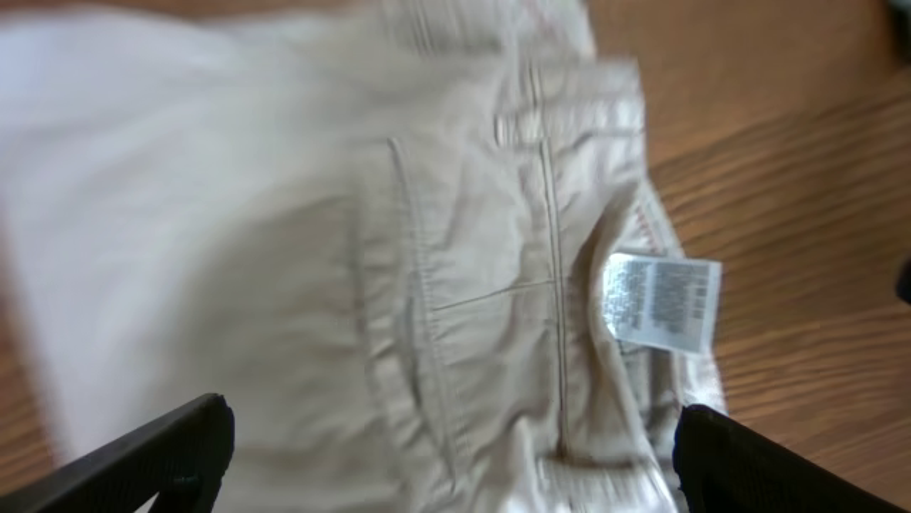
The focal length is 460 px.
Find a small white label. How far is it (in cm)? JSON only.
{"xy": [659, 308], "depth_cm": 23.4}
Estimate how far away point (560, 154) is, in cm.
23.4
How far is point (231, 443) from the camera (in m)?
0.096
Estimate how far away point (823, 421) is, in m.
0.281
